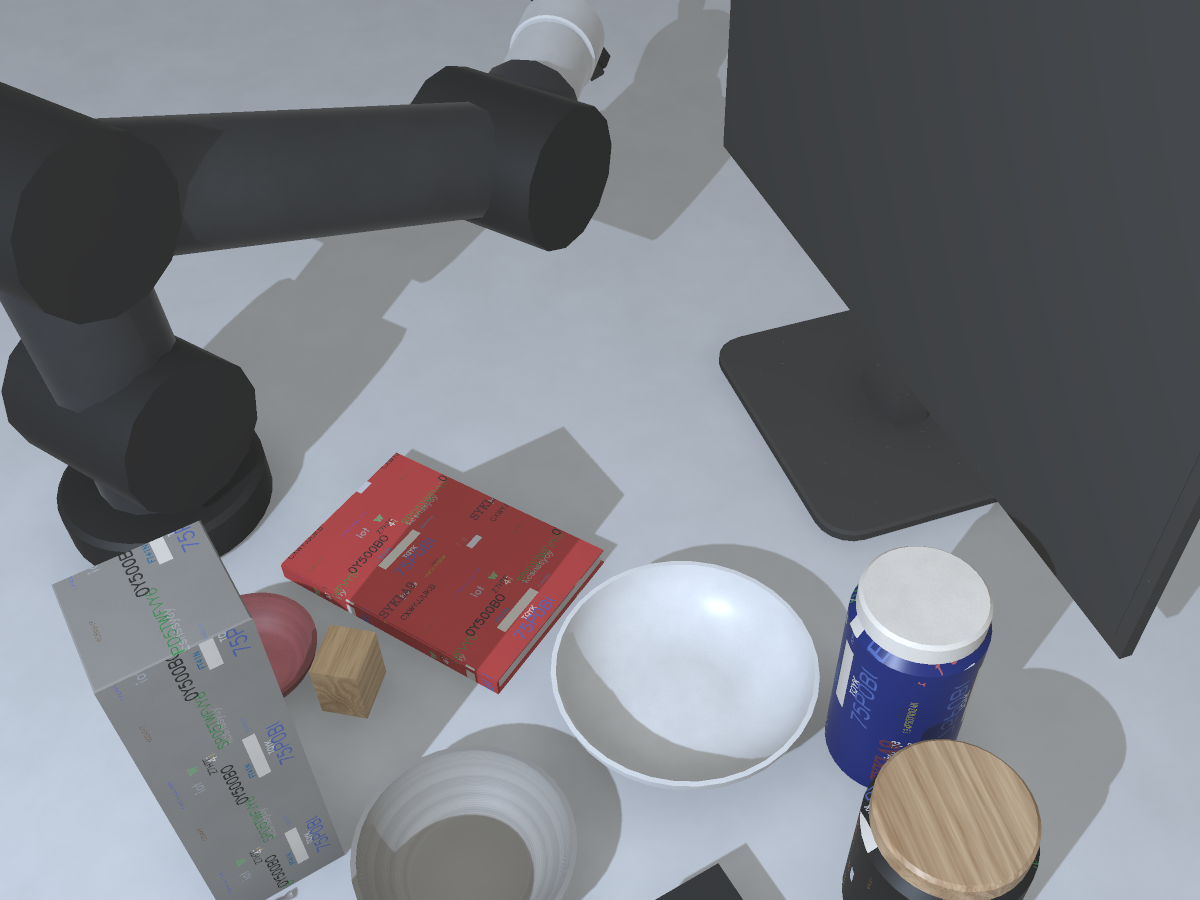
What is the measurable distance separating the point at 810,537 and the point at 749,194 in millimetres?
418

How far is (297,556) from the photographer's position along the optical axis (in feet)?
2.63

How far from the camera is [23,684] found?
0.75 m

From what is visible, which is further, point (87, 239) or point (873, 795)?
point (87, 239)

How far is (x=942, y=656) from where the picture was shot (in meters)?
0.59

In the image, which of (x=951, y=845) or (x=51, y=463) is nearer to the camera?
(x=951, y=845)

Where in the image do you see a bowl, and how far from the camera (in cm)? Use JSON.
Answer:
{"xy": [685, 675], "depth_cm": 73.9}

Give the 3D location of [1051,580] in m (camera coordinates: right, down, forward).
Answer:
(0.297, 0.086, 0.788)

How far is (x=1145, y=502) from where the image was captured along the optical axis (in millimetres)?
603

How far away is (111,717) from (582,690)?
0.29 meters

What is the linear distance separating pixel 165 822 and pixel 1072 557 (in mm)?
538

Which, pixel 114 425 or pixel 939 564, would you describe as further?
pixel 114 425

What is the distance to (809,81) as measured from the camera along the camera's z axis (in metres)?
0.85

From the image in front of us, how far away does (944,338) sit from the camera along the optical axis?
2.478 feet

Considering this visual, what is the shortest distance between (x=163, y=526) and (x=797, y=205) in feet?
1.70

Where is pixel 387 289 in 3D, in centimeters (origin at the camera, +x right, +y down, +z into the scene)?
(-18.2, -13.8, 102.7)

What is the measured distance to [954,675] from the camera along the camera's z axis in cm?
59.6

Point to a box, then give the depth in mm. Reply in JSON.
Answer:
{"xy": [201, 712], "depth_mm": 529}

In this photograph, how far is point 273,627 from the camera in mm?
769
